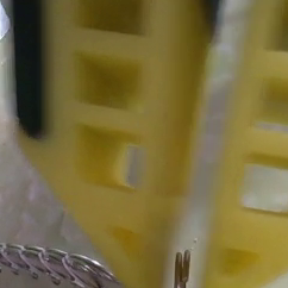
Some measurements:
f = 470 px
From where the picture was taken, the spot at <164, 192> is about 7 cm away.
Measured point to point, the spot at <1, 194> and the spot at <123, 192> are 26 cm apart.
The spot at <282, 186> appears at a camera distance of 26 cm.
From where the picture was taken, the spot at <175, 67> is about 7 cm away.
